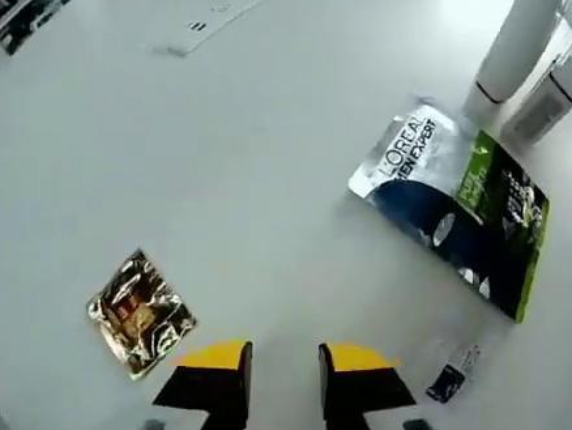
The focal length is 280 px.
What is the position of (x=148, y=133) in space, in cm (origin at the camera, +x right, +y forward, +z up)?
(-10.5, 18.6, 6.3)

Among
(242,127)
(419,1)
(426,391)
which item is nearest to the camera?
(426,391)

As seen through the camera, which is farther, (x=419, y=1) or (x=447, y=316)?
(x=419, y=1)

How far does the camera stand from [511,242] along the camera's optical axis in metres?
0.146

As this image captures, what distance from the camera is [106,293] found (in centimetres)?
15.0

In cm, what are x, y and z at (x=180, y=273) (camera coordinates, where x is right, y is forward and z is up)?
(-6.2, 15.3, -3.5)

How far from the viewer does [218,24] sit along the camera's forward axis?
22.9 cm

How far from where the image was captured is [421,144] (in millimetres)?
172

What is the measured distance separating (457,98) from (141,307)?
288mm

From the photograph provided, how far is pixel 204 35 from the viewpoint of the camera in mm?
224

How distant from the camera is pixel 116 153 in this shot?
0.601 feet

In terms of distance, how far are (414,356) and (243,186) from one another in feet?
0.480

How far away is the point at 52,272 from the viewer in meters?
0.154

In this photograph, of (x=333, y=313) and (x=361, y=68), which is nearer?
(x=333, y=313)

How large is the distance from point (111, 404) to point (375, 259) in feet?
0.652

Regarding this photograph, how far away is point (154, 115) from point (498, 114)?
0.276 metres

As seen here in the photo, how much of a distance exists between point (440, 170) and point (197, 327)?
0.598 feet

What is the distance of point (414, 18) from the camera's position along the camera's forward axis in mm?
231

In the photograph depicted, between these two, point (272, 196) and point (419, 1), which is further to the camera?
point (419, 1)

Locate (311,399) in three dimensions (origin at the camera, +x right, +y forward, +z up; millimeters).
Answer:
(15, 128, -102)

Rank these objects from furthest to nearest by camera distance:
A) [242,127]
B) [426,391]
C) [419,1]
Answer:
1. [419,1]
2. [242,127]
3. [426,391]

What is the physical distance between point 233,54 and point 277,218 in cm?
15.7

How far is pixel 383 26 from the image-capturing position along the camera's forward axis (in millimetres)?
222
